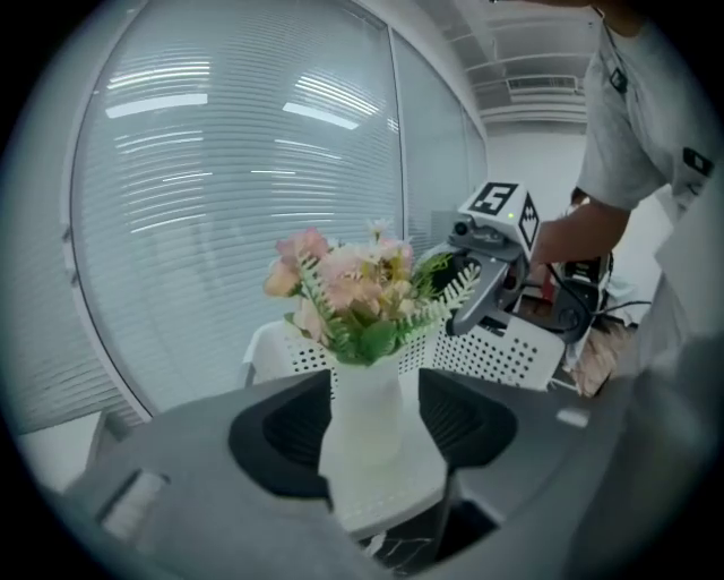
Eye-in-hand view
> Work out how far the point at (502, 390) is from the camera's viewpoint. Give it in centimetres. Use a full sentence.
Looking through the camera, the point at (502, 390) is about 4.6 centimetres away.
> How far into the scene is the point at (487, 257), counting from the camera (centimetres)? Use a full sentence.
Looking through the camera, the point at (487, 257) is about 16.0 centimetres away.
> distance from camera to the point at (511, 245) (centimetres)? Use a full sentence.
The camera is separated from the point at (511, 245) by 15.3 centimetres.
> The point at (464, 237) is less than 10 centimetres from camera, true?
No
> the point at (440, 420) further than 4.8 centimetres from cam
Yes
